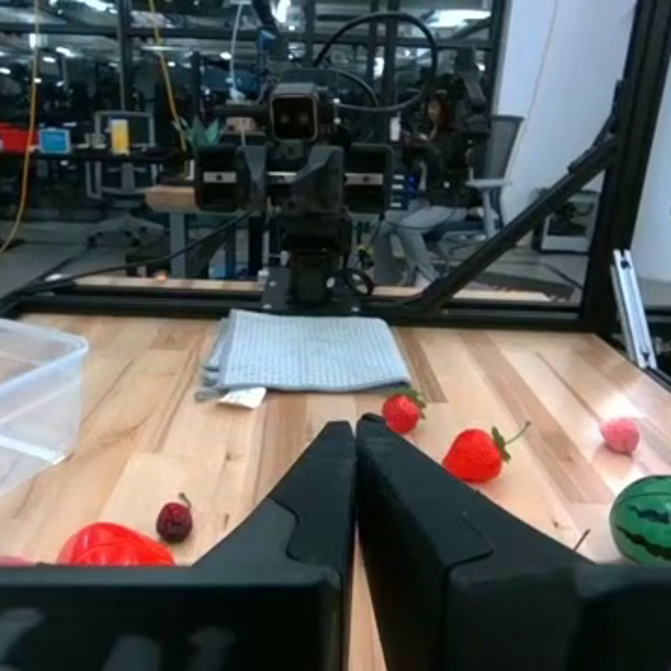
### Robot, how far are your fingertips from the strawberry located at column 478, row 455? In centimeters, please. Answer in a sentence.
Measured from the fingertips, the strawberry located at column 478, row 455 is 35.0 centimeters away.

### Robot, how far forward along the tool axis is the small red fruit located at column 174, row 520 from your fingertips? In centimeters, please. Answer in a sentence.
Moving straight along its axis, the tool tip reaches the level of the small red fruit located at column 174, row 520 after 21.5 centimeters.

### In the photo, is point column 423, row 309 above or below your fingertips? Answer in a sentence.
In the photo, point column 423, row 309 is above the fingertips.

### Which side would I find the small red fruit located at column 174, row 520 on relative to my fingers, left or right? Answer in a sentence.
Compared with the jaws, the small red fruit located at column 174, row 520 is off to the left.

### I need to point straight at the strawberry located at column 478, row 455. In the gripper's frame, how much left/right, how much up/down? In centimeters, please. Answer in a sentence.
To center the strawberry located at column 478, row 455 on the tool axis, the gripper moves 12.0 centimeters right and 16.8 centimeters down.

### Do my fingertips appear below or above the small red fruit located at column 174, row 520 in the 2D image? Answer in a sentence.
The fingertips appear above the small red fruit located at column 174, row 520 in the 2D image.

